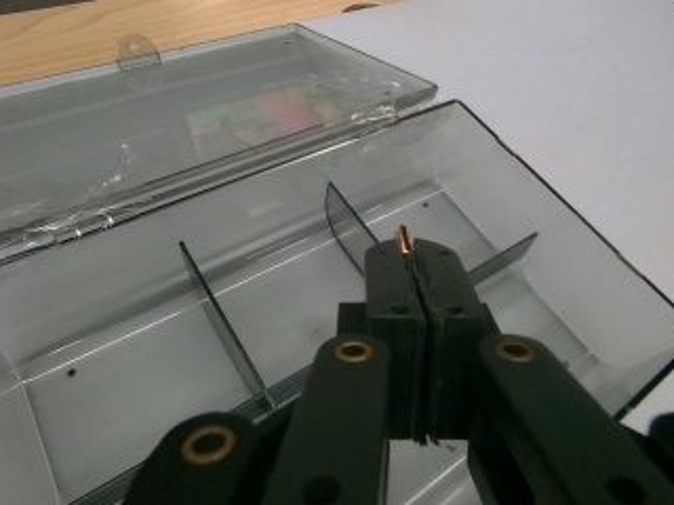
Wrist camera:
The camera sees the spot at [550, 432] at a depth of 5 centimetres.
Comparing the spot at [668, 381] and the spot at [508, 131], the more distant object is the spot at [508, 131].
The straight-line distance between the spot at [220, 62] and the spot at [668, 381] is 26 centimetres.
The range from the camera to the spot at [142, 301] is 16 centimetres.
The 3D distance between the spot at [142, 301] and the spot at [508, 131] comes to 20 centimetres.
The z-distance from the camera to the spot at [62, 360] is 15 centimetres.
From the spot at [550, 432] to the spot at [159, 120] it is 21 centimetres.
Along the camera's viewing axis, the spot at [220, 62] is 24 centimetres out.
